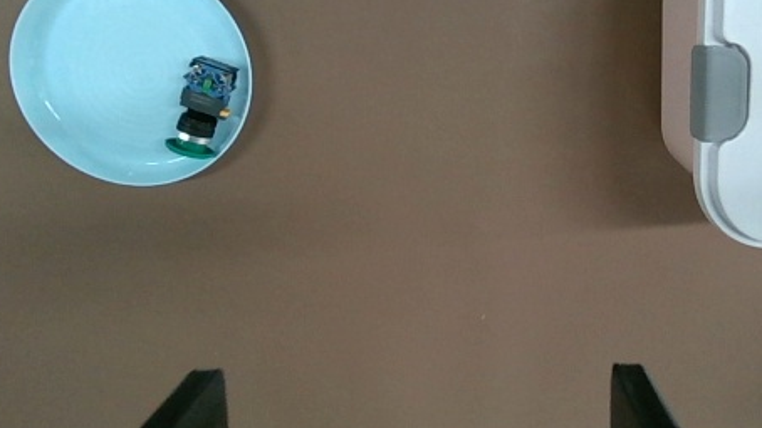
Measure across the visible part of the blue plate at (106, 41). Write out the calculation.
Actual span ≈ 18.3 cm
Edge pixels: (10, 71), (250, 71)
Span in the image = 250 − 10 = 240 px
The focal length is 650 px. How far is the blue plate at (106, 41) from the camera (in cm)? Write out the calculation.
Depth = focal length × actual span / span in the image = 650 × 18.3 / 240 = 49.6 cm
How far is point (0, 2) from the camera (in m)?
0.510
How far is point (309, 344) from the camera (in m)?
0.608
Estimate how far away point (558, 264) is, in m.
0.614
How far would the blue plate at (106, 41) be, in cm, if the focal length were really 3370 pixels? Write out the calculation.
Depth = focal length × actual span / span in the image = 3370 × 18.3 / 240 = 257.0 cm
